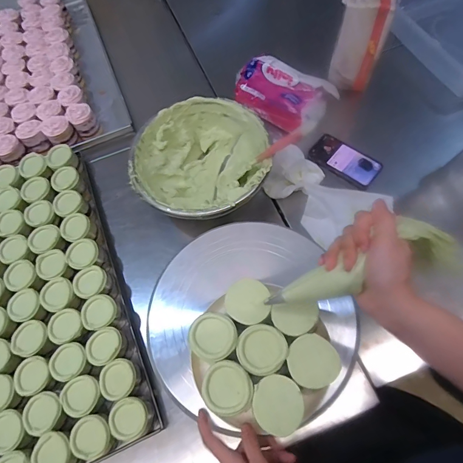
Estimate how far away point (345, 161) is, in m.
0.734
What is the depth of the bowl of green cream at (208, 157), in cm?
69.2
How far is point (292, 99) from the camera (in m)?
0.735
